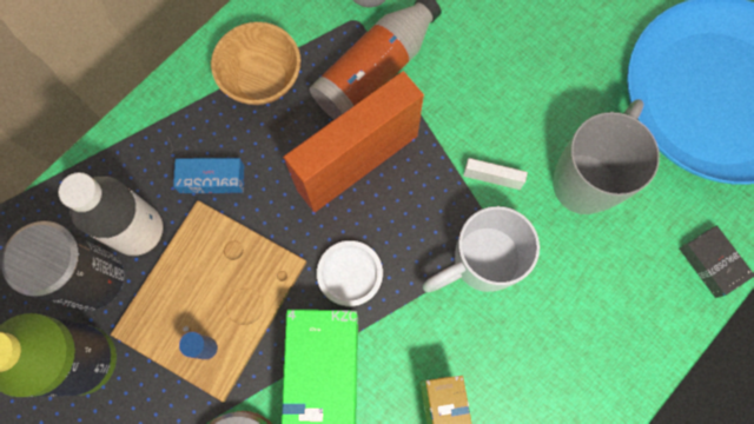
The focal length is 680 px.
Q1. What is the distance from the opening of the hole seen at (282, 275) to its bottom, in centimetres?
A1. 0.7 cm.

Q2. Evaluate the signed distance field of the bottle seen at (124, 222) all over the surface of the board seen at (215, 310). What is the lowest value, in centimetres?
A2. 1.0 cm.

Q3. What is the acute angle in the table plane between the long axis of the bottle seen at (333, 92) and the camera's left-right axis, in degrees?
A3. 47 deg.

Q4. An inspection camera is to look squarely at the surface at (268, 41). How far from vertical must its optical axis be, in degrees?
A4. 63 deg.

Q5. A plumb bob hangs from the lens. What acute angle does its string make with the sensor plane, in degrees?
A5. 75 deg.

